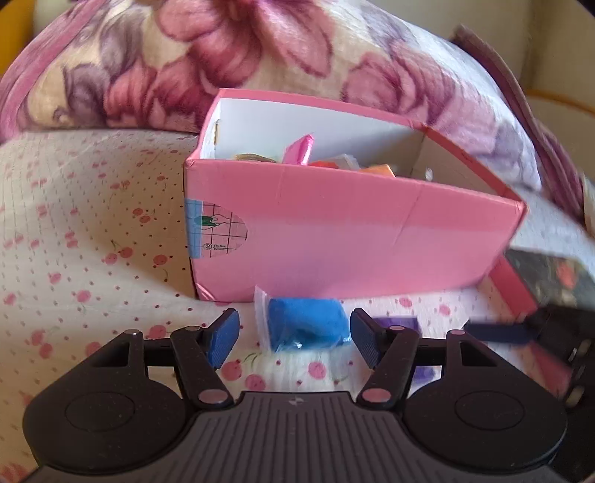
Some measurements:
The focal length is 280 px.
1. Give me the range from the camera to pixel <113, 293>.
17.1 cm.
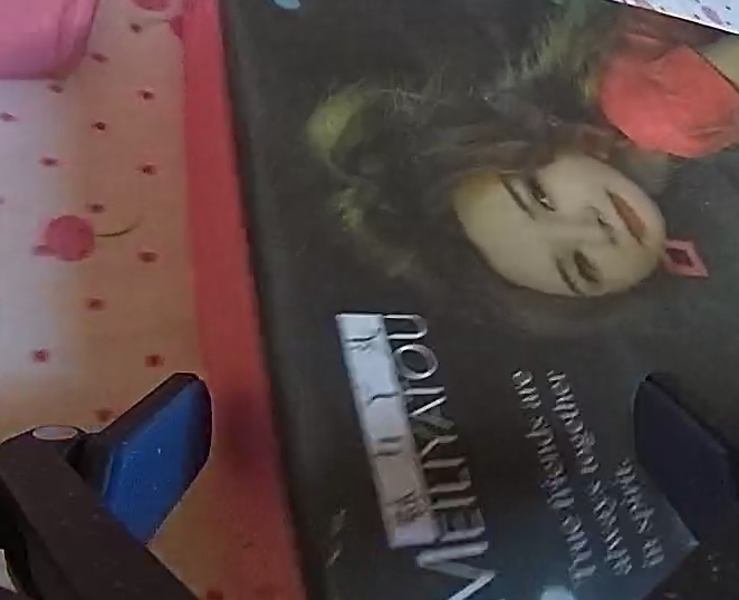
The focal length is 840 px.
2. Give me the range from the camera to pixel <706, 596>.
6.6 cm.
